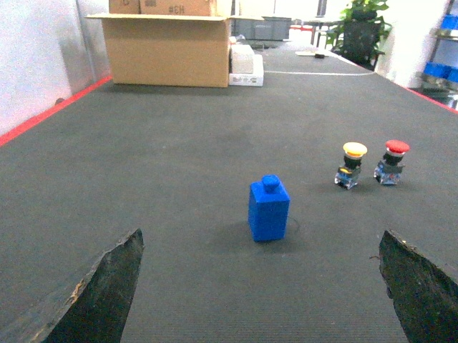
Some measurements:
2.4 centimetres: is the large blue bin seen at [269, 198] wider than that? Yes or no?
Yes
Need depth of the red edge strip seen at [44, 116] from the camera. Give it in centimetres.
84.8 centimetres
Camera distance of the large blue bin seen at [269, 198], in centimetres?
37.5 centimetres
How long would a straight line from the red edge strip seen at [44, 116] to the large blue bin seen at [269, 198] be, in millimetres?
799 millimetres
